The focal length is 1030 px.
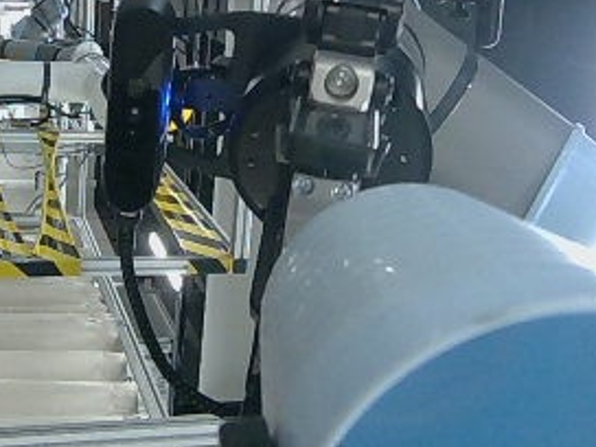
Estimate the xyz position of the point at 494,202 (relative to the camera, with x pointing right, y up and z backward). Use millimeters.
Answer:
(92, 10, -493)

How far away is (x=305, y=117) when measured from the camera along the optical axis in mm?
288

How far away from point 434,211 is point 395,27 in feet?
0.34

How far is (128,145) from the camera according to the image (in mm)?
372

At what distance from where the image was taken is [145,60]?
36.0 centimetres

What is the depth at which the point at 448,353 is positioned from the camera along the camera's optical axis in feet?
0.64

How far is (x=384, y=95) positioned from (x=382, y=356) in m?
0.14

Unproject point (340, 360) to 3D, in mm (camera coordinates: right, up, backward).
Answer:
(6, -19, -144)

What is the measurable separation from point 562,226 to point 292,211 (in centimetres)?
24.1

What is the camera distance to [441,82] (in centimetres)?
47.2

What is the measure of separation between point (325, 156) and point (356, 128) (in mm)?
12

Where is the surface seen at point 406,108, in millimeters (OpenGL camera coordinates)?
(36, 38, -340)

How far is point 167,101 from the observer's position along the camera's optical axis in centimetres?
36.7

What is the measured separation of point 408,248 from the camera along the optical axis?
0.16m

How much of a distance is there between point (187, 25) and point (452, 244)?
21.9 cm

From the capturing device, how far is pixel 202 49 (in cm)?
36.9

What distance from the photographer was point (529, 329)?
0.19m
